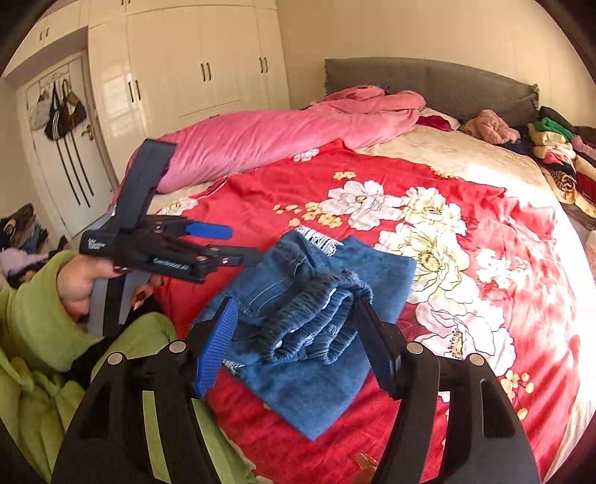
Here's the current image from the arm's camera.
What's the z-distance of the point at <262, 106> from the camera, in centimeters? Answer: Its depth is about 248.4 cm.
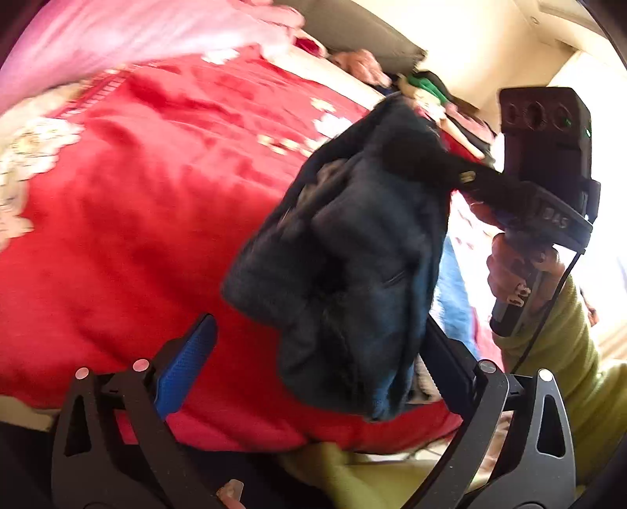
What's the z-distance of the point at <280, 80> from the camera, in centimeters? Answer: Its depth is about 40.4 cm.
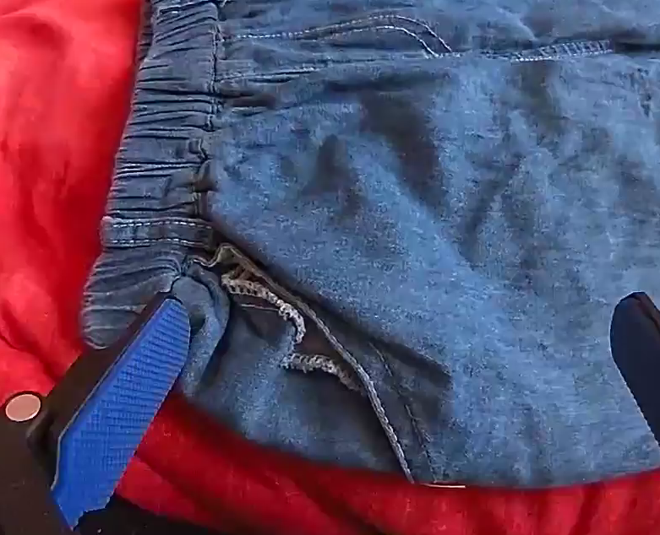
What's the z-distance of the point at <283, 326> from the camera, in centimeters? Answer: Its depth is about 14.2 cm.
